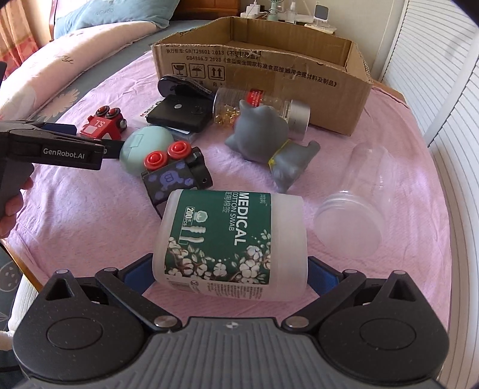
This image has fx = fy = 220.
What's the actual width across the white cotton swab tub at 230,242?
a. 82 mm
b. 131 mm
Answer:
a
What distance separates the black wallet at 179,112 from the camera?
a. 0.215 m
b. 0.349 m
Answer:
a
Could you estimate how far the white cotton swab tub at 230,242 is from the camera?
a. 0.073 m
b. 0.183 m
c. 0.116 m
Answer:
c
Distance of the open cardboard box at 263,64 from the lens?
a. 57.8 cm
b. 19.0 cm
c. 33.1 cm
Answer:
b
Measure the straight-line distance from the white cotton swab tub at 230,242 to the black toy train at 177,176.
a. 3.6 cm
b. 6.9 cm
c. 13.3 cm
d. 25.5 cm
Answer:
b
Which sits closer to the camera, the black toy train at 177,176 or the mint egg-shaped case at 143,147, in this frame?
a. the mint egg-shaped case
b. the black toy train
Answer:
b
